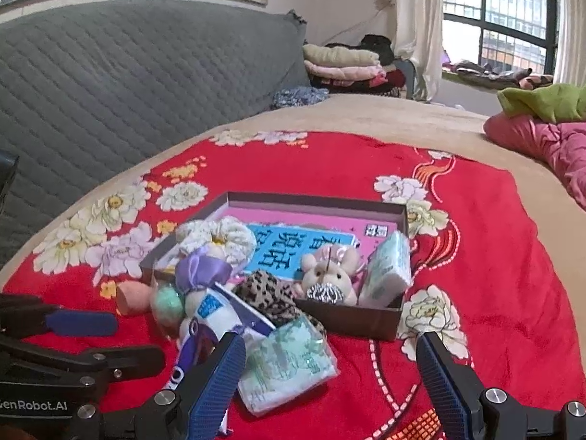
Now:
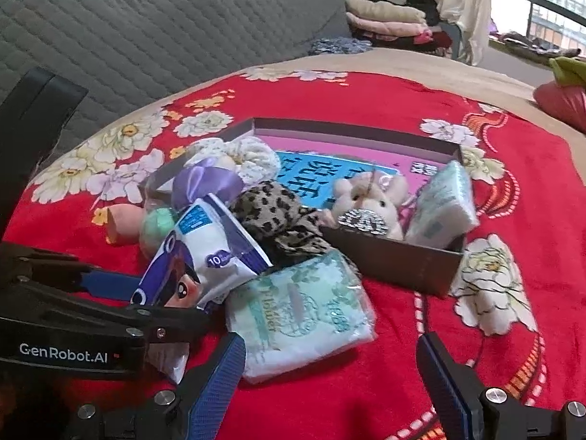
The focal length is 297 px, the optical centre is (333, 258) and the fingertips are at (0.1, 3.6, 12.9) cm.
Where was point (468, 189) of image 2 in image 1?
[405, 256]
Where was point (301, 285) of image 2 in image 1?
[282, 344]
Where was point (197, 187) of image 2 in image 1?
[196, 273]
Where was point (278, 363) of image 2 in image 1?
[274, 400]
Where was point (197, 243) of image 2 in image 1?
[216, 323]
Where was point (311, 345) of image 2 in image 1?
[296, 384]
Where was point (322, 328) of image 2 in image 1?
[301, 372]
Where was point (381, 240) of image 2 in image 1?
[339, 306]
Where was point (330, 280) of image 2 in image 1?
[302, 338]
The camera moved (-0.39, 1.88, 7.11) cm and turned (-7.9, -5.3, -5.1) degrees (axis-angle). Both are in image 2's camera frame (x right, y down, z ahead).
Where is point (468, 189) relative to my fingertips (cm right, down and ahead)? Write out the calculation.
Match in image 1: (405, 256)
Lens distortion: too large to triangulate
Depth ≈ 20.1 cm
Right of the camera ≈ 10.1 cm
Down from the camera ≈ -5.1 cm
From the fingertips = (right, down, depth) − fingertips = (10.1, -5.1, 20.1) − (0.1, 3.6, 12.9) = (10.0, -8.7, 7.2) cm
If I closed now, would that point be between the fingertips? no
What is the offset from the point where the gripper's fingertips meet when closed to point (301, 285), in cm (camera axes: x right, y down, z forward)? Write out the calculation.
Match in image 1: (282, 344)
Lens distortion: too large to triangulate
Depth ≈ 16.1 cm
Right of the camera = (x − centre x) × depth ÷ focal length = (301 − 333) × 16.1 ÷ 297 = -1.7 cm
Down from the camera = (y − centre y) × depth ÷ focal length = (285 − 258) × 16.1 ÷ 297 = 1.5 cm
From the fingertips = (right, down, depth) − fingertips = (-1.7, 1.5, 16.1) − (0.1, 3.6, 12.9) = (-1.8, -2.1, 3.2) cm
If I closed now, would that point be between the fingertips? no
